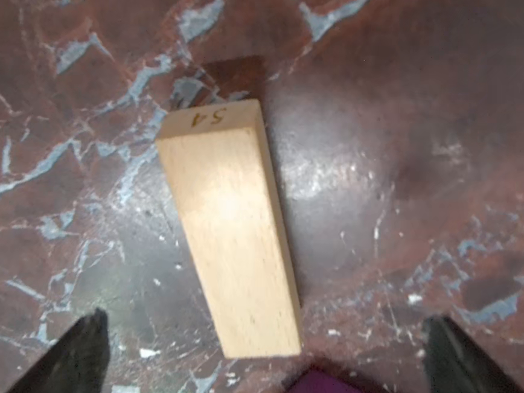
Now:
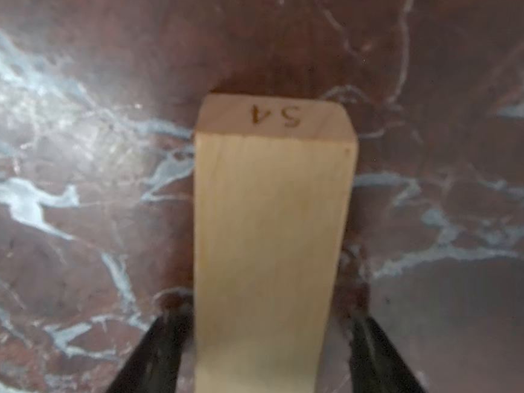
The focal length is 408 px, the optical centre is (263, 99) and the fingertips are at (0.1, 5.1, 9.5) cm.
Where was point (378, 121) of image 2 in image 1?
[20, 126]
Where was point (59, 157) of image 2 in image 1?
out of view
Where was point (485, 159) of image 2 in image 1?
[86, 99]
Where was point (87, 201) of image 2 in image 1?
out of view
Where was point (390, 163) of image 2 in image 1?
[51, 141]
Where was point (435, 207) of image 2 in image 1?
[99, 143]
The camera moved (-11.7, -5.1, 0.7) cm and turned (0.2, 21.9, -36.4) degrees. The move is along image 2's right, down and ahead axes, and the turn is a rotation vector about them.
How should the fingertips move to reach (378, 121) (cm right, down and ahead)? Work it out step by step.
Same point in image 1: (20, 126)
Lens distortion: small
With the camera's turn undone = (20, 126) rotated by (-0.2, -21.9, 36.4) degrees = (-208, -132)
Shift in x = -208 - 378 = -586 px
Pixels from centre = -208 - 263 = -471 px
Depth = (focal length × move right - pixels from centre × move ahead) / shift = (408 × (-11.7) - (-471) × 0.7) / (-586) = (-4773.6 - (-329.7)) / (-586) = -4443.9 / (-586) = 7.6 cm
Right of the camera = (x - centre x) × depth / focal length = (378 - 263) × 7.6 / 408 = 2.1 cm
Down from the camera = (y - centre y) × depth / focal length = (121 - 99) × 7.6 / 408 = 0.4 cm
From the fingertips = (right, down, depth) - fingertips = (2.1, 0.4, 7.6) - (0.1, 5.1, 9.5) = (2.0, -4.7, -1.9) cm
Would closing now pinch that exact spot? no
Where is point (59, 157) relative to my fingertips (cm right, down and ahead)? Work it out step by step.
Same point in image 1: out of view, so can't triangulate
Depth by eye ≈ 7.8 cm
Right of the camera = (x - centre x) × depth / focal length = (59 - 263) × 7.8 / 408 = -3.9 cm
Down from the camera = (y - centre y) × depth / focal length = (157 - 99) × 7.8 / 408 = 1.1 cm
From the fingertips = (right, down, depth) - fingertips = (-3.9, 1.1, 7.8) - (0.1, 5.1, 9.5) = (-4.0, -4.0, -1.7) cm
Would closing now pinch that exact spot? no
